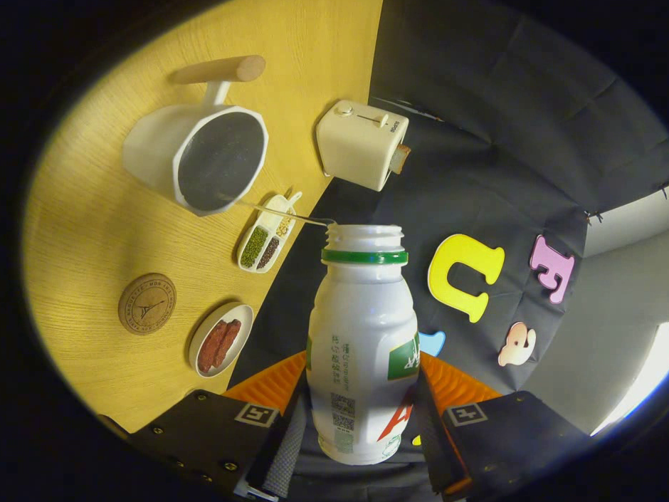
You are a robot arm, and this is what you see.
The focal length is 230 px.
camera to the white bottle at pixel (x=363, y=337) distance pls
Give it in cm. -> Around 8.6 centimeters.
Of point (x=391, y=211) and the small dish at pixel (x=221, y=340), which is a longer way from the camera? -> Point (x=391, y=211).
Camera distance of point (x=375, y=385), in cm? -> Around 8.5 centimeters.
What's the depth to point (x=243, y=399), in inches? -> Around 3.1 inches.
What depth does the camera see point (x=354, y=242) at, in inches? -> Around 3.7 inches.
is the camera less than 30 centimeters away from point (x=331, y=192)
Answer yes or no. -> No.
